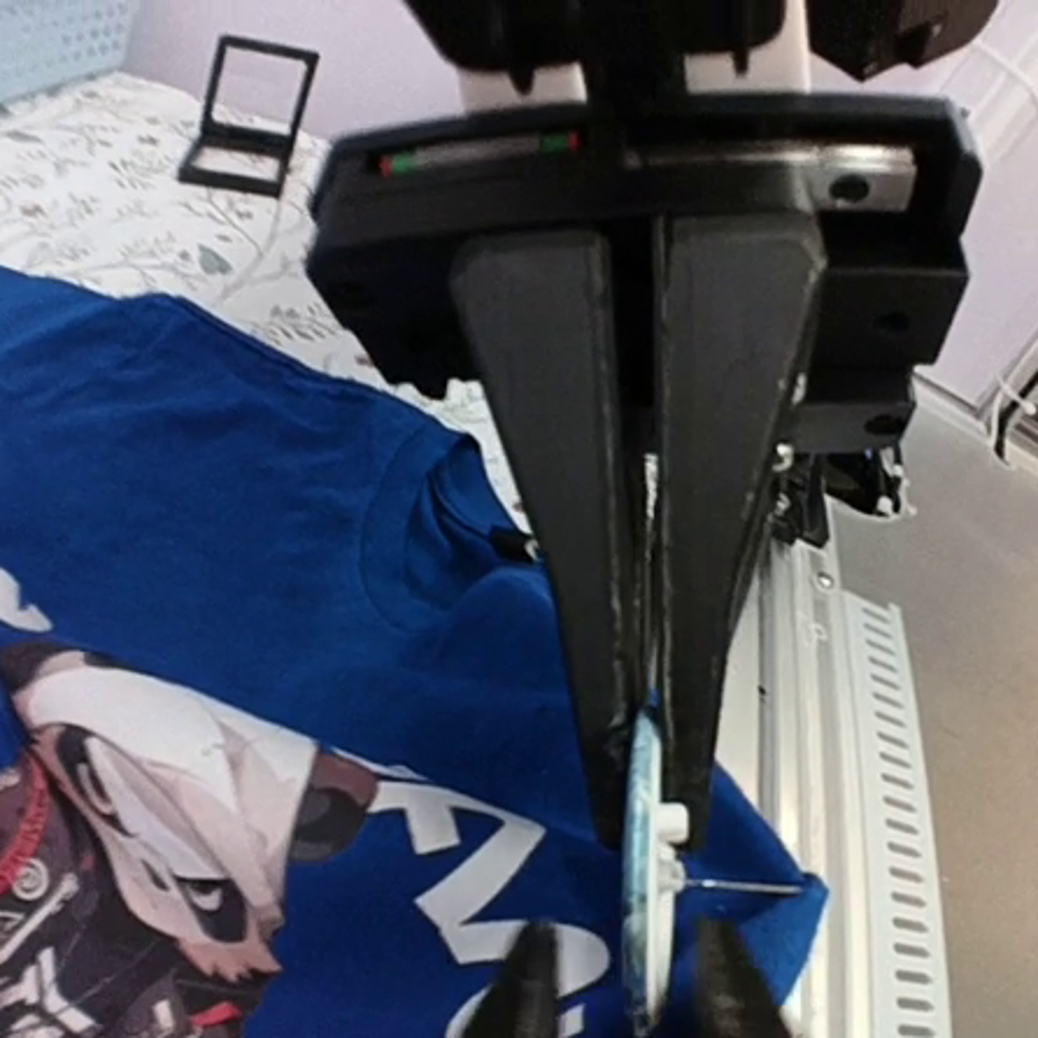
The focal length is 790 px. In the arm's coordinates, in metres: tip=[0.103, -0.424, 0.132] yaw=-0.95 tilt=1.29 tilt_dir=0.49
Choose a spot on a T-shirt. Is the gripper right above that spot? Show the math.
T-shirt: pixel (175, 545)
Where the gripper would land: (628, 949)
Offset right in the image: about -0.113 m
Offset up in the image: about 0.142 m
Image right, in the arm's axes = (cos(yaw), sin(yaw)) = (cos(-0.95), sin(-0.95)) = (0.582, -0.813)
Image up, in the arm's axes = (-sin(yaw), cos(yaw)) = (0.813, 0.582)
Move = offset right * image right + offset up * image up = -0.113 * (0.582, -0.813) + 0.142 * (0.813, 0.582) = (0.050, 0.175) m
New position = tip + move = (0.103, -0.424) + (0.050, 0.175) = (0.153, -0.249) m
Length of the move = sqrt(0.050^2 + 0.175^2) = 0.182 m
Lined up (within 0.02 m)? 0.182 >= 0.02, so no
